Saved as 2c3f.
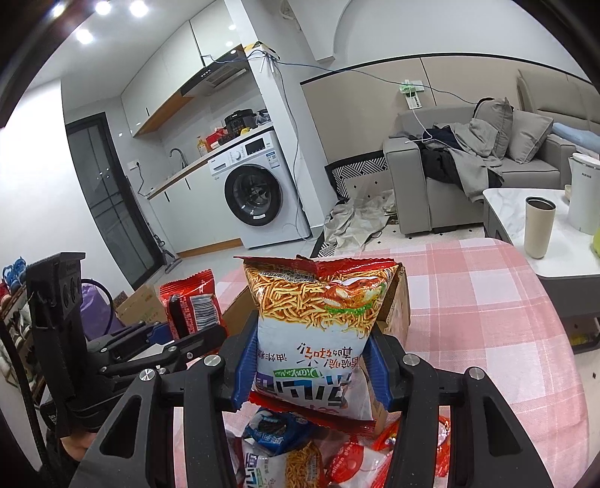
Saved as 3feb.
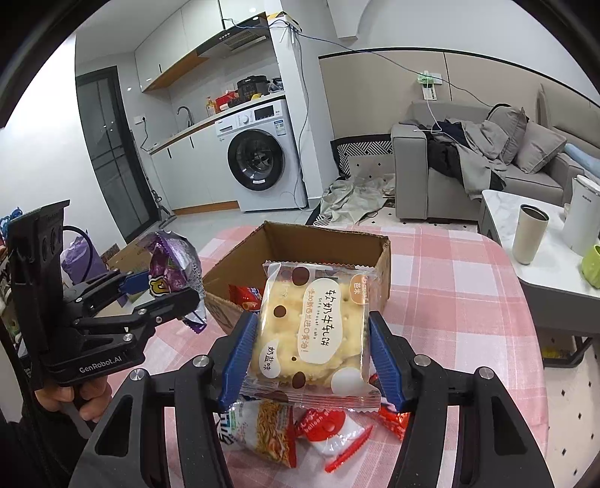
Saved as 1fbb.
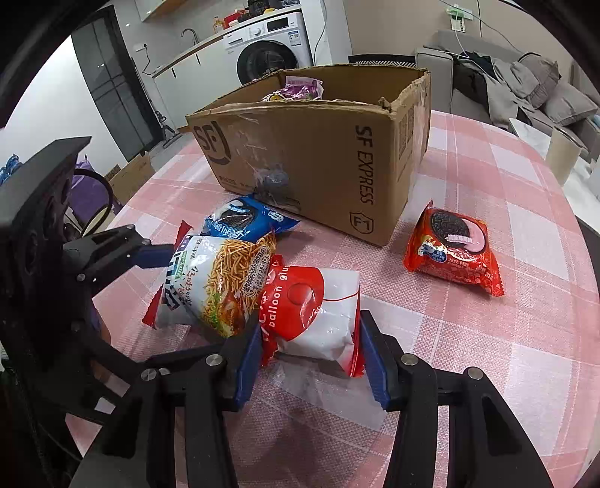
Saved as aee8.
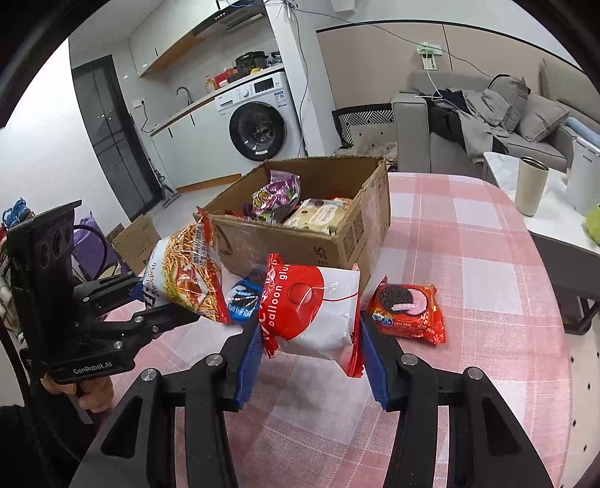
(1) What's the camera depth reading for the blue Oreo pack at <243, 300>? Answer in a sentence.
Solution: In this image, the depth of the blue Oreo pack at <243, 300> is roughly 0.23 m.
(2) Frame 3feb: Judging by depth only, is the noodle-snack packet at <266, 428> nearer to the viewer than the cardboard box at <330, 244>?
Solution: yep
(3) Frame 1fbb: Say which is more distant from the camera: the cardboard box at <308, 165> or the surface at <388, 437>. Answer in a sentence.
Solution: Between the cardboard box at <308, 165> and the surface at <388, 437>, the object deeper in the scene is the cardboard box at <308, 165>.
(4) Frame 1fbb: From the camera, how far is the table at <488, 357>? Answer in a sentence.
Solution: The table at <488, 357> has a depth from the camera of 0.10 m.
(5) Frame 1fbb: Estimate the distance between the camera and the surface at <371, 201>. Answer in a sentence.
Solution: The surface at <371, 201> lies at roughly 0.13 m from the camera.
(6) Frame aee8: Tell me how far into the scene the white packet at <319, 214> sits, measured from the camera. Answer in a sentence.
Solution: From the look of it, the white packet at <319, 214> is 0.22 m from the camera.
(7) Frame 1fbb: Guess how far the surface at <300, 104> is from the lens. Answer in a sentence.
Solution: The z-distance from the camera to the surface at <300, 104> is 0.10 m.
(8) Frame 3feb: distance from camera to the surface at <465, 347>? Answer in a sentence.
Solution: The depth of the surface at <465, 347> is 0.22 m.
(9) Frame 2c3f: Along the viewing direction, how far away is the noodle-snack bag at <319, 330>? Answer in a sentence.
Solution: The distance between the lens and the noodle-snack bag at <319, 330> is 0.09 m.
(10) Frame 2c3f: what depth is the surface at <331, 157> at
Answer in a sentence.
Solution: The picture puts the surface at <331, 157> at a depth of 1.91 m.
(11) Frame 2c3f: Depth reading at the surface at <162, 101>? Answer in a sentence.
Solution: The z-distance from the camera to the surface at <162, 101> is 1.55 m.
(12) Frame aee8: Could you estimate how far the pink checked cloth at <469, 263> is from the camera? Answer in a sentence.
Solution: The pink checked cloth at <469, 263> is at a depth of 0.23 m.
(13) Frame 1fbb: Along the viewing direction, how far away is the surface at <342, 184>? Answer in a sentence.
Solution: From where the picture was taken, the surface at <342, 184> is about 0.14 m away.
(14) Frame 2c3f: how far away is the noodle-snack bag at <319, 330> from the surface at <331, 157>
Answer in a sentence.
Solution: Going straight from the surface at <331, 157> to the noodle-snack bag at <319, 330> covers 2.06 m.
